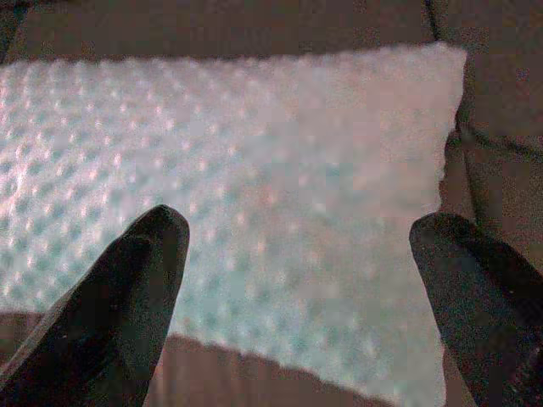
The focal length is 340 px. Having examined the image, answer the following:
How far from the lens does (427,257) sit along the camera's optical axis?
0.10 metres

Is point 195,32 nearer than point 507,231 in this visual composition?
No

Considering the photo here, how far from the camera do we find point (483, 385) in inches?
2.84

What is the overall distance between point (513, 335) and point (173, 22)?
1.387 ft

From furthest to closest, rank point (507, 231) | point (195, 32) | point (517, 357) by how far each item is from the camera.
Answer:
point (195, 32), point (507, 231), point (517, 357)

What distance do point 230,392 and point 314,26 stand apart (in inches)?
13.47

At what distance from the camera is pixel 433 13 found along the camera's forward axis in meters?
0.33

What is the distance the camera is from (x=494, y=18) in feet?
1.04

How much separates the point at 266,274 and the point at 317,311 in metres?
0.03

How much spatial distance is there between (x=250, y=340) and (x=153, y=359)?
0.251 feet

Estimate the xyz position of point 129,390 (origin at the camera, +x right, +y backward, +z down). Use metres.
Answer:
(-0.027, -0.064, 0.036)

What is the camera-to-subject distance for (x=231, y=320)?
0.14 meters

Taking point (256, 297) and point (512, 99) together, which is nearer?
point (256, 297)

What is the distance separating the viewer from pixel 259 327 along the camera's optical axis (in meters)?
0.14

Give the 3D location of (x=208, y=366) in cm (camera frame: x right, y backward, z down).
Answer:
(-4.9, -26.5, 13.0)

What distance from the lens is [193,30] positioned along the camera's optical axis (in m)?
0.38

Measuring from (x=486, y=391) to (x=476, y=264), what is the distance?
0.03 meters

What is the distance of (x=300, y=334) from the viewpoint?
138 mm

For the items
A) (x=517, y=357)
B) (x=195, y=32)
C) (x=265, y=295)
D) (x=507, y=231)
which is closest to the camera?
(x=517, y=357)

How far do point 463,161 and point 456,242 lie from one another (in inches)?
9.41

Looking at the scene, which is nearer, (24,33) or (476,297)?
(476,297)

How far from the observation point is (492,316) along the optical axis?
0.07 metres

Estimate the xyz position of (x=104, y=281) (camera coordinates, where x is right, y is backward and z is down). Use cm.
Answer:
(-3.2, -6.5, 1.6)
